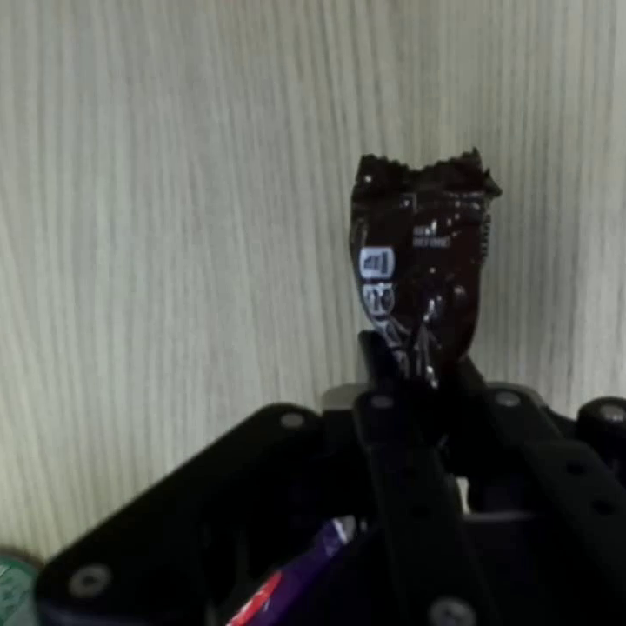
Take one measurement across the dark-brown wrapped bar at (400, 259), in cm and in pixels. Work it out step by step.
True size ≈ 2.8 cm
Edges: (350, 250), (480, 274)
Apparent size = √((480 - 350)² + (274 - 250)²) = 132 px
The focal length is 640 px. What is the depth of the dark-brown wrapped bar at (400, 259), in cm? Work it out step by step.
Distance from the camera = focal length · true size / apparent size = 640 · 2.8 / 132 = 13.6 cm
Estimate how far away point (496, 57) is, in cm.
19.1
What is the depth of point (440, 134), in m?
0.20
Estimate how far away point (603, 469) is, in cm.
9.8
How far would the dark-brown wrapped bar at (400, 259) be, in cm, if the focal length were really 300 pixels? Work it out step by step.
Distance from the camera = focal length · true size / apparent size = 300 · 2.8 / 132 = 6.4 cm
